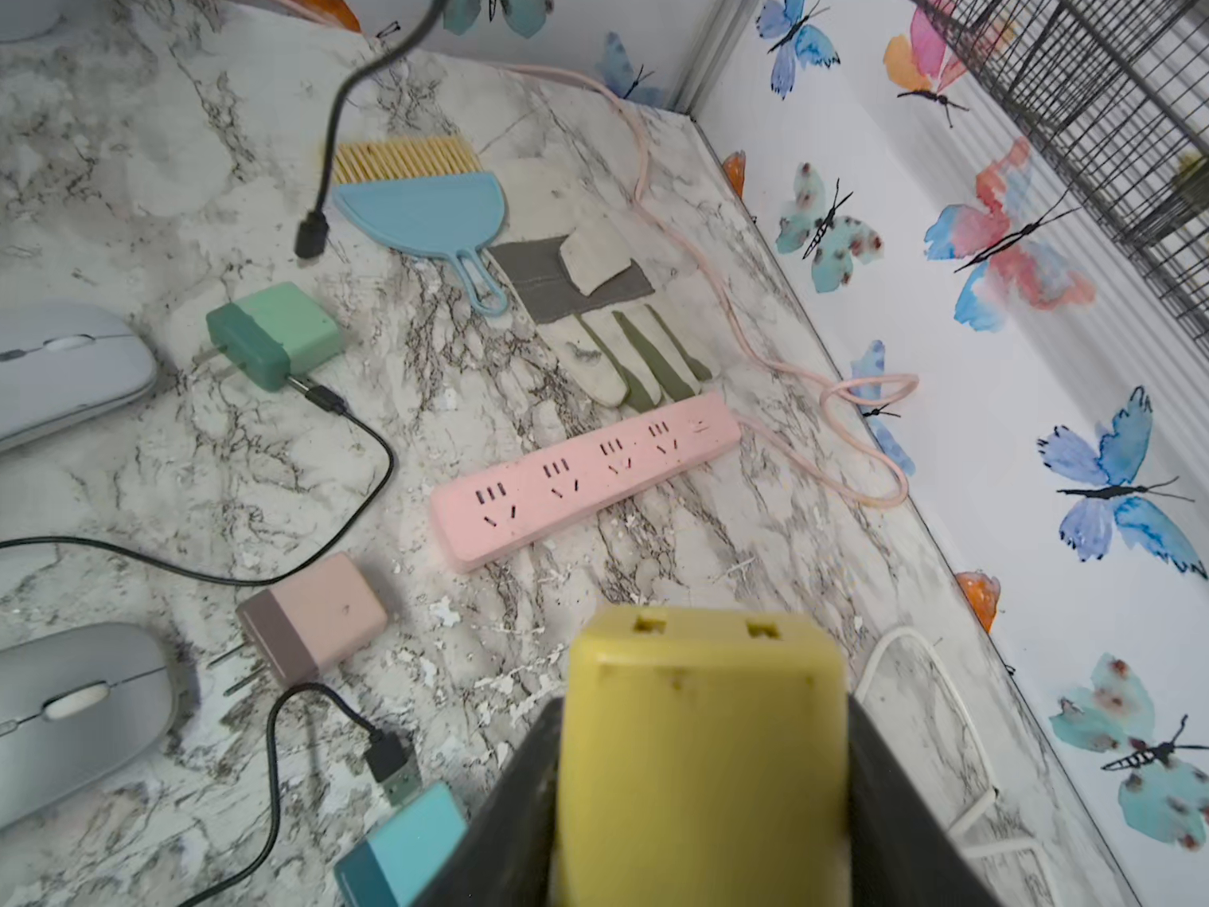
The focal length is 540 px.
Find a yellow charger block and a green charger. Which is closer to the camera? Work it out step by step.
Yellow charger block: at (700, 799), depth ≈ 7.2 cm
Green charger: at (276, 334), depth ≈ 28.3 cm
Depths: 7.2 < 28.3
Closer: yellow charger block
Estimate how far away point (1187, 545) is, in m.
0.410
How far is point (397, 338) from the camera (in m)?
0.346
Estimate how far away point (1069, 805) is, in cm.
44.7
